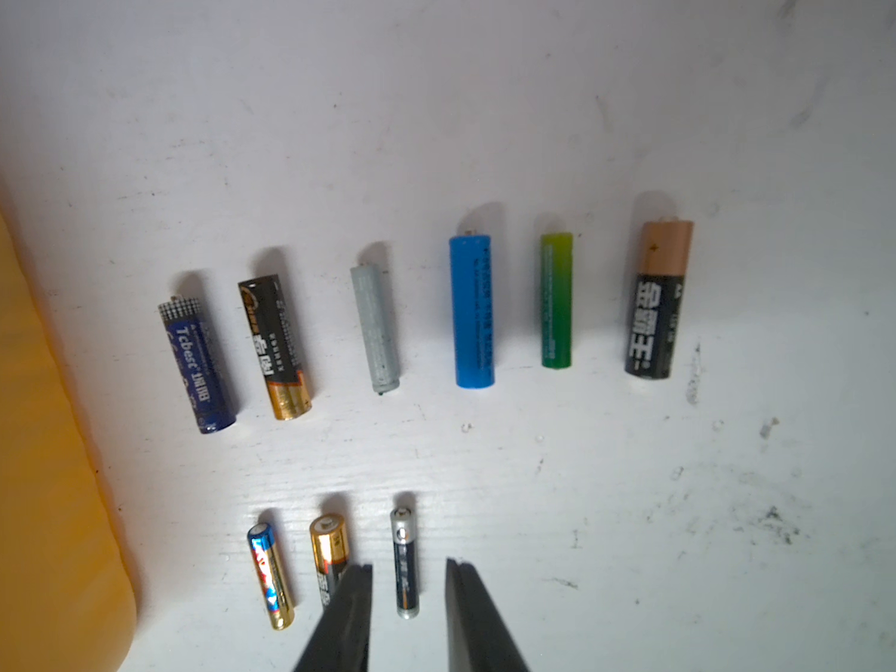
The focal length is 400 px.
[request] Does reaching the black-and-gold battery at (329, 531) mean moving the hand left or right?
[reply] Aligning the TCP with the black-and-gold battery at (329, 531) requires a shift to the left.
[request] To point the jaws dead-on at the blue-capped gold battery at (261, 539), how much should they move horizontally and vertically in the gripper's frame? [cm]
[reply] In gripper coordinates, pointing the fingers straight at the blue-capped gold battery at (261, 539) calls for a shift of 5.8 centimetres to the left and 4.6 centimetres down.
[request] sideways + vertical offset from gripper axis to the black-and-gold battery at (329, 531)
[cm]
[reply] Aligning the claw with the black-and-gold battery at (329, 531) in the end effector's frame takes 2.9 centimetres to the left and 3.8 centimetres down.
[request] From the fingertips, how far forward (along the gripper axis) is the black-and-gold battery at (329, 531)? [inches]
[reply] Counting only the direction the gripper points, the black-and-gold battery at (329, 531) is ahead of the jaw tips by 1.9 inches.
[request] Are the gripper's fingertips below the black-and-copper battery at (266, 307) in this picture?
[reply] Yes.
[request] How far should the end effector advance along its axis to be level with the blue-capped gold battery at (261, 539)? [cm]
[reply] Measured along the approach axis, the fingertips are short of the blue-capped gold battery at (261, 539) by 5.1 centimetres.
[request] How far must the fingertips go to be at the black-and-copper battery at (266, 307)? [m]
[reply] From the fingertips, the distance to the black-and-copper battery at (266, 307) comes to 0.092 metres.
